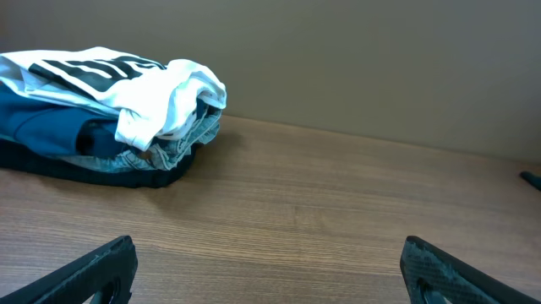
The black garment at x=19, y=160 is out of line with the gripper, and to fix that it must be moved in the image to the right.
From the cloth at x=59, y=130, the spot where the black garment at x=19, y=160 is lies, in the camera's frame, 0.08 m to the left, 0.03 m down and 0.04 m forward.
